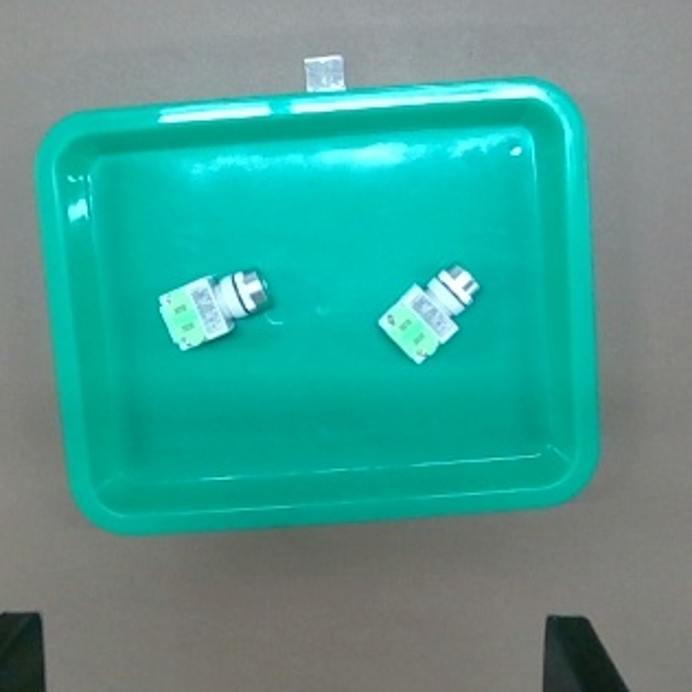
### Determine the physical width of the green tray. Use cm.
33.2 cm

